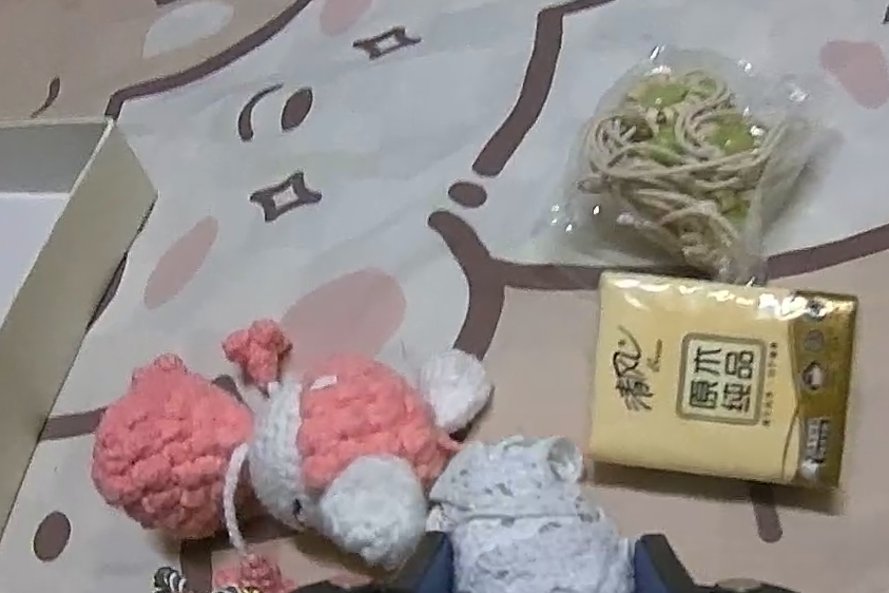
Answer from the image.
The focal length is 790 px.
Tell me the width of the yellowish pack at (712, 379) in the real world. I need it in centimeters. About 6.9 centimeters across.
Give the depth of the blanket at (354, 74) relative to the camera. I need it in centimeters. It's roughly 34.3 centimeters from the lens.
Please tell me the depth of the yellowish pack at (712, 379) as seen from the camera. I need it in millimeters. Looks like 208 millimeters.
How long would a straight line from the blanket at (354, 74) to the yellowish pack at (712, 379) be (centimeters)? It comes to 23.5 centimeters.
